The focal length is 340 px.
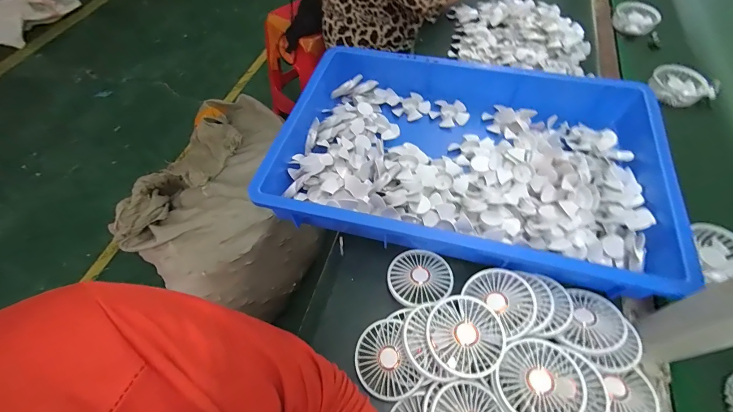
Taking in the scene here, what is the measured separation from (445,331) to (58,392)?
0.353m

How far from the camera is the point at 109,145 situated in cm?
148.5

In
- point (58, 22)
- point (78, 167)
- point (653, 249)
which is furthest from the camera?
point (58, 22)

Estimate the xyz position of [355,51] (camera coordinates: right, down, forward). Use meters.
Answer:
(-0.021, -0.299, 0.657)

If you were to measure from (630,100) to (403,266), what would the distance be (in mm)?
482

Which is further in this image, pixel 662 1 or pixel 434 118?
pixel 662 1

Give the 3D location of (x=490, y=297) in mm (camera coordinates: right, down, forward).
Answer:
(154, 113, 422)

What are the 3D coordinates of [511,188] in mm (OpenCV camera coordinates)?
(218, -26, 509)

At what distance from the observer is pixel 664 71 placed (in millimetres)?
671

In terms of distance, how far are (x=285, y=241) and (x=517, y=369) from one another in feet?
2.564

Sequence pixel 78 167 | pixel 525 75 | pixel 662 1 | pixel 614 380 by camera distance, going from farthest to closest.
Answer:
1. pixel 78 167
2. pixel 662 1
3. pixel 525 75
4. pixel 614 380

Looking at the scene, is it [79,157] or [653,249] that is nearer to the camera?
[653,249]

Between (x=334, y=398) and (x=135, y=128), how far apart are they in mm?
1827

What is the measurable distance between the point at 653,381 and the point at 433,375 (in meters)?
0.260

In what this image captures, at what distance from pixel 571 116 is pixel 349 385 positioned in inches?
24.19

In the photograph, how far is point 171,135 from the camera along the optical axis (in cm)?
161.5

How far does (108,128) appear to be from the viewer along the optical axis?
5.431 feet

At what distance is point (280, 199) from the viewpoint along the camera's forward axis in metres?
0.483

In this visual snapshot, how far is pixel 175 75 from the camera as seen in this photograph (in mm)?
1812

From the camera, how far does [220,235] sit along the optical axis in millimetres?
951

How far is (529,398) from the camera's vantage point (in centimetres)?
36.3

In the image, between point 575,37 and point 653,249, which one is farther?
point 575,37

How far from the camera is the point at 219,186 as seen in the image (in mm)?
1018
